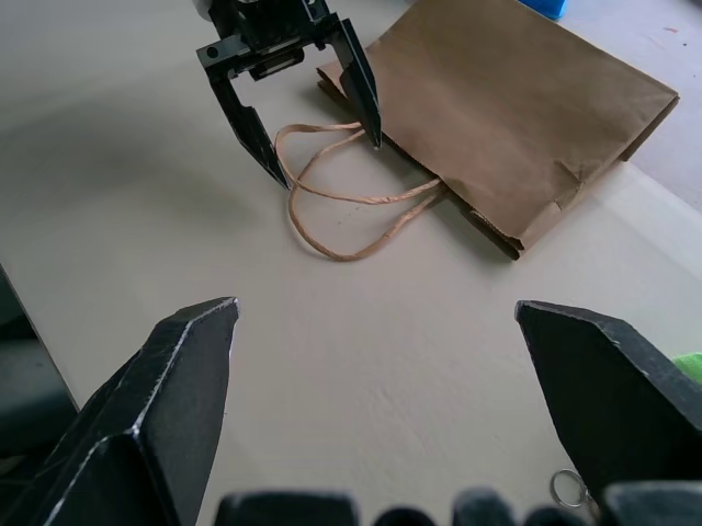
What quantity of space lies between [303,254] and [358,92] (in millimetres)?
105

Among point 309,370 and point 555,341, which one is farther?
point 309,370

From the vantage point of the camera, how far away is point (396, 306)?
23.5cm

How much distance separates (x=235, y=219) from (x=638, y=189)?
0.886 ft

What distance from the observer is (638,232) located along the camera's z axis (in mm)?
273

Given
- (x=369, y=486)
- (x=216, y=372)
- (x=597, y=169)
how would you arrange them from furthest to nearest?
(x=597, y=169)
(x=369, y=486)
(x=216, y=372)

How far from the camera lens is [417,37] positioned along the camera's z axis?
323 mm

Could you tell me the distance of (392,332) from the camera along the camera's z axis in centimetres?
22.7

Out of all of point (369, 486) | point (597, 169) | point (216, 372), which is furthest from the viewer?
point (597, 169)

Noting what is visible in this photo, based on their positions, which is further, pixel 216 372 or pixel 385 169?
pixel 385 169

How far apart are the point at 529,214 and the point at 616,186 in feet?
0.289

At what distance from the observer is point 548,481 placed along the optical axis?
0.195m

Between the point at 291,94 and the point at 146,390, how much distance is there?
0.286 m

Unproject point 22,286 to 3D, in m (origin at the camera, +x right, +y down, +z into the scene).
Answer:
(-0.170, 0.013, 0.224)

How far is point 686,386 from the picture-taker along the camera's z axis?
63 millimetres

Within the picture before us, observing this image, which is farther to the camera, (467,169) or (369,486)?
(467,169)

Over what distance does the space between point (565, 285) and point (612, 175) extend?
0.105m

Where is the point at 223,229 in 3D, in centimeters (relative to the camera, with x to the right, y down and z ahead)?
(-7.0, -1.9, 25.0)

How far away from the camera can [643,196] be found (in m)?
0.289

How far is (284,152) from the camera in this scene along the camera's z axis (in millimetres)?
284

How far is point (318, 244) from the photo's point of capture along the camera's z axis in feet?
0.814

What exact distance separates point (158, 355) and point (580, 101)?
0.980 feet

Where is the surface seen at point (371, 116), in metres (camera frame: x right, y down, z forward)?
(0.015, -0.084, 0.249)
